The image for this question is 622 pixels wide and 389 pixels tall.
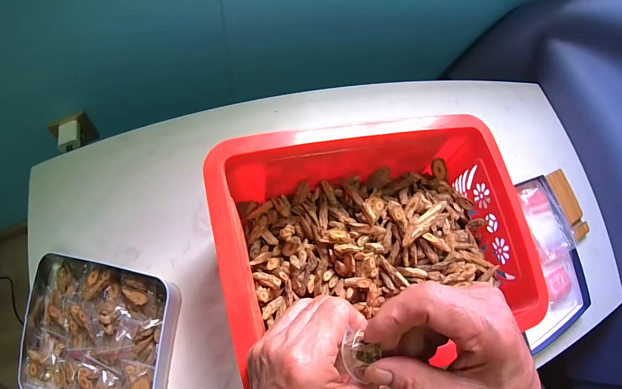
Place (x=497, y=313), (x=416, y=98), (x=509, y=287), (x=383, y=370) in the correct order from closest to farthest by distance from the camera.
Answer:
(x=497, y=313) → (x=383, y=370) → (x=509, y=287) → (x=416, y=98)

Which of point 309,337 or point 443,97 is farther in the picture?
point 443,97

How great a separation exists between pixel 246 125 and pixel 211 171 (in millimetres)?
193

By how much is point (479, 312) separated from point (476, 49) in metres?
0.712

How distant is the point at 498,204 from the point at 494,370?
223 millimetres

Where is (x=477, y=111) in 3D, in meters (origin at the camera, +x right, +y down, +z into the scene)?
(0.288, -0.152, 0.529)

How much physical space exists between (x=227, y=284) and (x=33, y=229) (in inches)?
13.94

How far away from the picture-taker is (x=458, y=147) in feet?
1.234

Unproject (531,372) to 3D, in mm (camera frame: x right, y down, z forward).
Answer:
(138, 101, 154)

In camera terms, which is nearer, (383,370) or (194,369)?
(383,370)

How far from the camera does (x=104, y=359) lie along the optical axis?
0.969 feet

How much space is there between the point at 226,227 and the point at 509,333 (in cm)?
21.3

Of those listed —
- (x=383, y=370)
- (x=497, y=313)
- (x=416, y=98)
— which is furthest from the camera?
(x=416, y=98)

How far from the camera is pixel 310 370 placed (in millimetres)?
163

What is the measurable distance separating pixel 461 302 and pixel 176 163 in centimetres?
38.9

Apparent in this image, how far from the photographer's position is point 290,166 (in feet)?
1.060

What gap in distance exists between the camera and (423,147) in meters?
0.349

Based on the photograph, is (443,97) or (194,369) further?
(443,97)

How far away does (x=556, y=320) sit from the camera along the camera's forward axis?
39.7 centimetres

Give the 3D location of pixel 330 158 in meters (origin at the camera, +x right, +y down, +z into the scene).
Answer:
(0.019, -0.035, 0.327)

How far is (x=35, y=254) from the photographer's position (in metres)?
0.350

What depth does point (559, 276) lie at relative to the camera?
417 mm

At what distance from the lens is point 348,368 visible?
181mm
